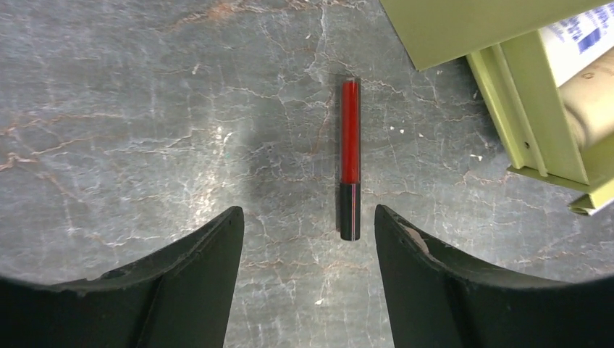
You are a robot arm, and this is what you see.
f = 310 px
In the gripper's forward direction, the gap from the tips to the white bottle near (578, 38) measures 6.2 cm.
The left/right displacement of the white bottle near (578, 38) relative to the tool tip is 12.9 cm to the right.
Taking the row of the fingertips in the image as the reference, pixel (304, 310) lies below it.
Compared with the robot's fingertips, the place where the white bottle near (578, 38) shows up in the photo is higher.
